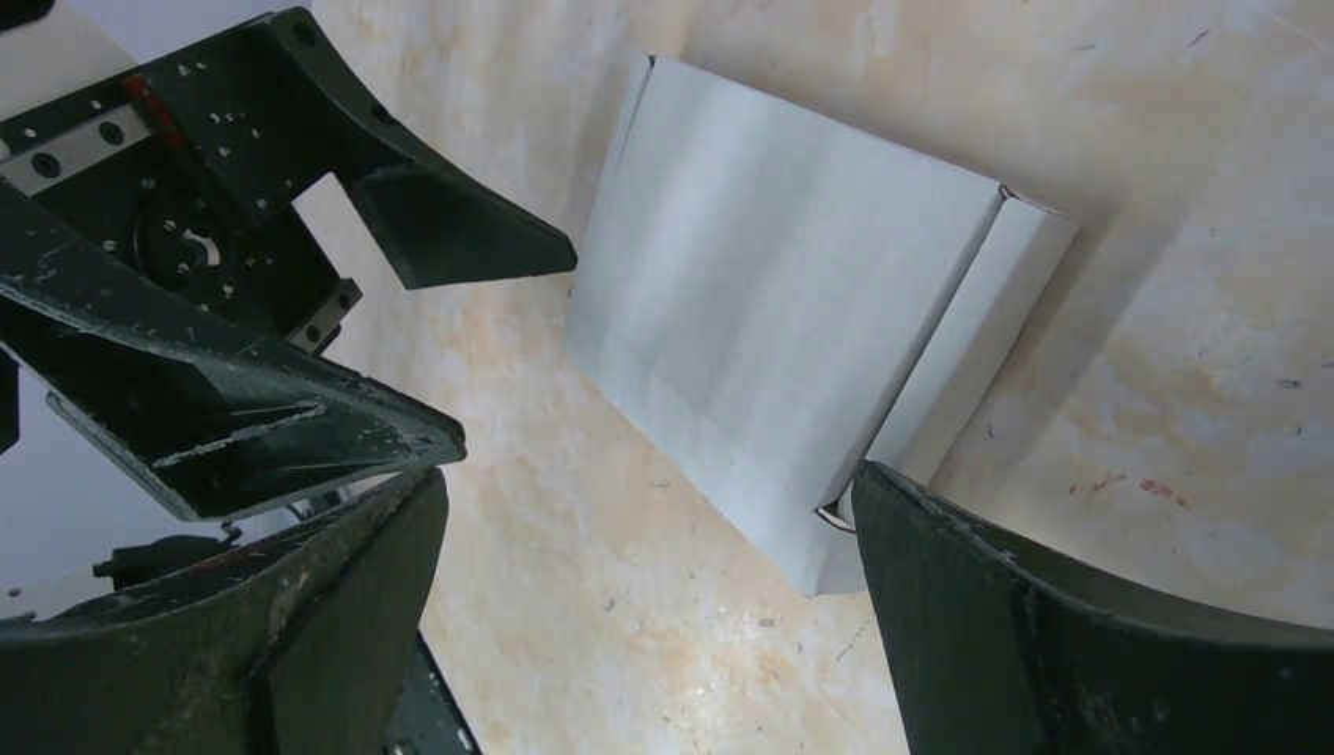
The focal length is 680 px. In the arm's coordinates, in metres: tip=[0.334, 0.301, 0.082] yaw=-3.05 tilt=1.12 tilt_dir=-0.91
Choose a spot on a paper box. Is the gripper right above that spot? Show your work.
Paper box: at (812, 274)
Going straight down, the gripper lands at: (750, 463)
Gap right in the image ≈ 0.017 m
Gap up in the image ≈ 0.046 m
Image right, in the arm's axes = (cos(yaw), sin(yaw)) = (cos(-3.05), sin(-3.05)) = (-0.996, -0.091)
Image up, in the arm's axes = (-sin(yaw), cos(yaw)) = (0.091, -0.996)
Move = gap right × image right + gap up × image up = 0.017 × (-0.996, -0.091) + 0.046 × (0.091, -0.996) = (-0.013, -0.047) m
Target = tip + move = (0.334, 0.301) + (-0.013, -0.047) = (0.321, 0.254) m
Distance to move = √((-0.013)² + (-0.047)²) = 0.049 m
Lined up (within 0.02 m)? 0.049 ≥ 0.02, so no
